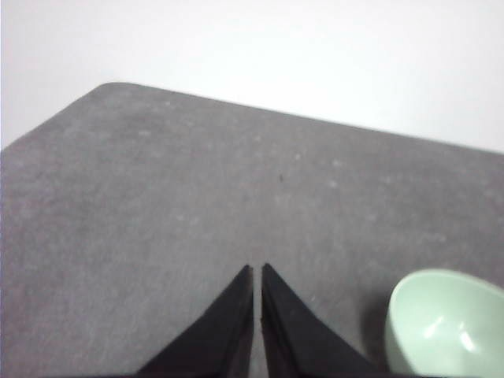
1. Before approaching the green bowl near x=445, y=316, how far must I move horizontally and vertically to be lined up? No need to be exact.
right: 157 mm, down: 136 mm
2. What is the distance between the camera and the green bowl near x=445, y=316? No need to be exact.
303 mm
